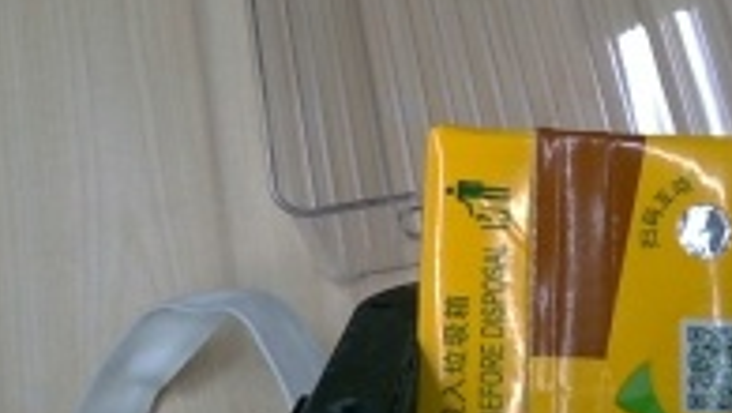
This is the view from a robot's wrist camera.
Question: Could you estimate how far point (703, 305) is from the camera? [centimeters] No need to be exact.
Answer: ~7cm

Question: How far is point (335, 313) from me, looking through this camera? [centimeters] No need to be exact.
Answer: ~31cm

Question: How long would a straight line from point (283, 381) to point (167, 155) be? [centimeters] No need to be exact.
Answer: ~13cm

